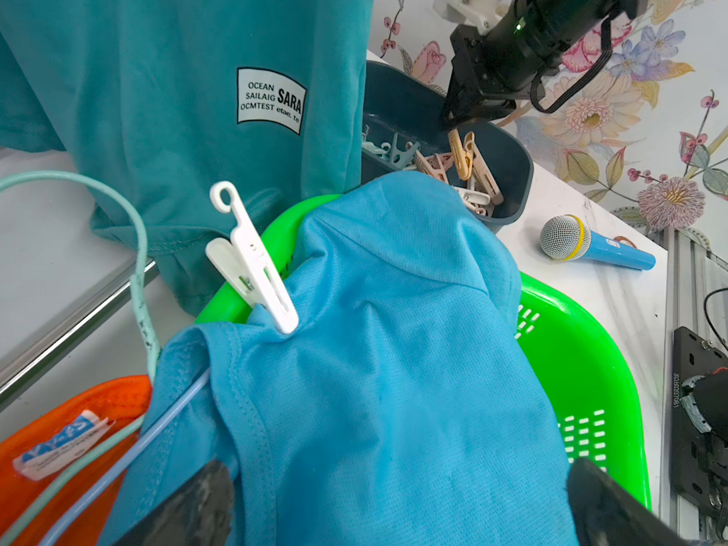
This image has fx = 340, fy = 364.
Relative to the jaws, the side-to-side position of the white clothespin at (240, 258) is 0.078 meters to the left.
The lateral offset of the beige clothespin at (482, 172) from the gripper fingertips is 0.099 meters to the right.
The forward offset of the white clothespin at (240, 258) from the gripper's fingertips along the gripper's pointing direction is 0.092 meters.
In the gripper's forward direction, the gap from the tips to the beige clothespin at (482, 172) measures 0.369 meters.
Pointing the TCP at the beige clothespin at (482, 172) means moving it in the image up.
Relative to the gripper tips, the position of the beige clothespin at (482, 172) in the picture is higher.
